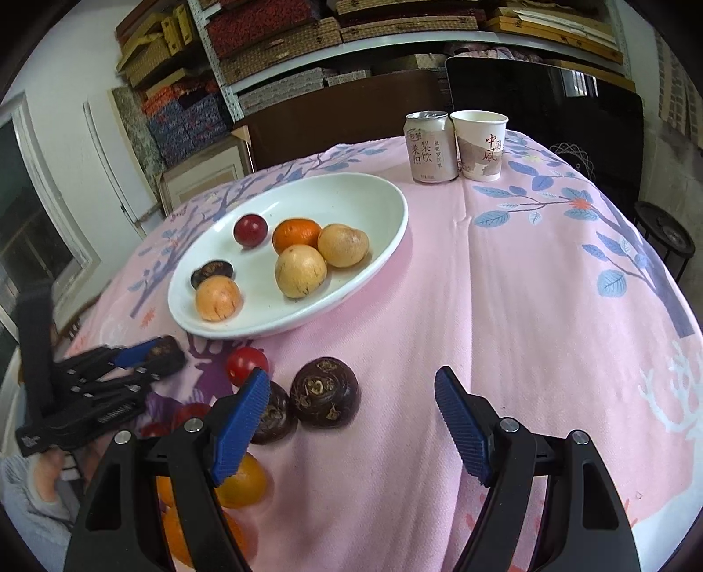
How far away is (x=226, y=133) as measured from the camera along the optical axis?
3.491ft

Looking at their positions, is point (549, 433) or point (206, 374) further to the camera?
point (206, 374)

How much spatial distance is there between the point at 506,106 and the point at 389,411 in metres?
1.078

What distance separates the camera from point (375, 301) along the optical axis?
0.206m

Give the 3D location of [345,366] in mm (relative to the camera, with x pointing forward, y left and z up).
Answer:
(156, 5, -39)

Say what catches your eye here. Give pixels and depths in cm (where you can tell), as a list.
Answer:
- pink patterned cloth [527,308]: 15.7 cm
- white plate [387,247]
- red tomato [246,365]
- paper cup [480,145]: 25.6 cm
- drink can [429,148]: 28.1 cm

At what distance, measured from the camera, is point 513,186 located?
26.4 cm

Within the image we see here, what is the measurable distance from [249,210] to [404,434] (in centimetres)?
33.1

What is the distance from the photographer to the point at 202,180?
110.0 cm

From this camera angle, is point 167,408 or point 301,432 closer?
point 301,432

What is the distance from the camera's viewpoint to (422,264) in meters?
0.219

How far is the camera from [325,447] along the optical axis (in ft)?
0.454

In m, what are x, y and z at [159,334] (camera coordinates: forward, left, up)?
(0.248, 0.220, -0.039)

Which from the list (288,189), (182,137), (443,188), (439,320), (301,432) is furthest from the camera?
(182,137)

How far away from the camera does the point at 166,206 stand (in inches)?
46.79

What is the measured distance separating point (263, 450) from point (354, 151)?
0.496 metres

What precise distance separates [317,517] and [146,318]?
318 millimetres

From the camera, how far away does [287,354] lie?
19.1 centimetres
